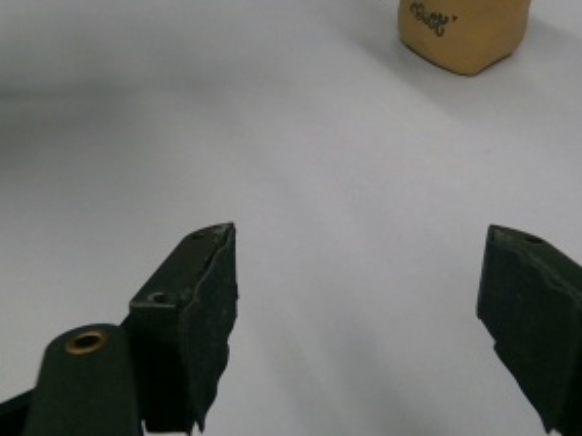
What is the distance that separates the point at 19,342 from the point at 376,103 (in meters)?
0.233

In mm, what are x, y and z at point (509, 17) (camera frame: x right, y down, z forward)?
(133, -123, 264)

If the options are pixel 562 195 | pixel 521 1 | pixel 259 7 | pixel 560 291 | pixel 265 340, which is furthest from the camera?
pixel 259 7

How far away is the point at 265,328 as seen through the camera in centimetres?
19.9

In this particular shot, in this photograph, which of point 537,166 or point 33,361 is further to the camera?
point 537,166

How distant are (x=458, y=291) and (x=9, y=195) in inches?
10.06

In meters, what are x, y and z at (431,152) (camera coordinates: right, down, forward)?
(0.081, -0.038, 0.251)

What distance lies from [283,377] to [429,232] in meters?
0.099

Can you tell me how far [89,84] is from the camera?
335mm

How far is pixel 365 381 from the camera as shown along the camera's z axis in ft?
0.587

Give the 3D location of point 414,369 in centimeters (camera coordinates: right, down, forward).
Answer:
(5.1, 6.2, 17.9)

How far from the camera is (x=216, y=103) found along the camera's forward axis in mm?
305

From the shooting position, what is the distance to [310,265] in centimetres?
21.6

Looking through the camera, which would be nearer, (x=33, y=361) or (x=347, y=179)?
(x=33, y=361)

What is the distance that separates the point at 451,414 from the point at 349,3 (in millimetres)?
323

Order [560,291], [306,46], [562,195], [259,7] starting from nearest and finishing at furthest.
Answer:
[560,291]
[562,195]
[306,46]
[259,7]

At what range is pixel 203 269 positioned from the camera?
3.20 inches

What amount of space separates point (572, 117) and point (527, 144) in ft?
0.122

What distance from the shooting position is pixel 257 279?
0.707 feet

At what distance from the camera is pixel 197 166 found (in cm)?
26.9

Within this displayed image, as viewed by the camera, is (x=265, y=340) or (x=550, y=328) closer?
(x=550, y=328)

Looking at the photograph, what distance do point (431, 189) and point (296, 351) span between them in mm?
112

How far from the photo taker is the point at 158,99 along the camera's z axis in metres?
0.315
